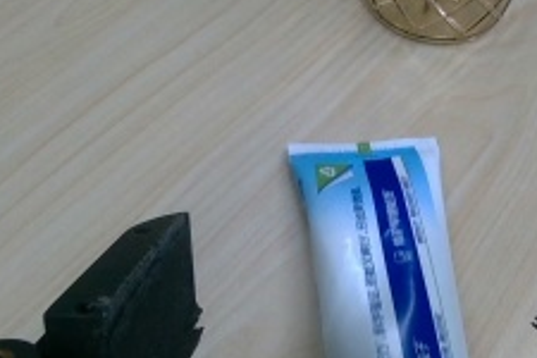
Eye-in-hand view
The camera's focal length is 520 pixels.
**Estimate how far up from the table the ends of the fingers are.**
70 millimetres

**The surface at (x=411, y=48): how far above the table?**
0 millimetres

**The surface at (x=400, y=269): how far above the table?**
23 millimetres

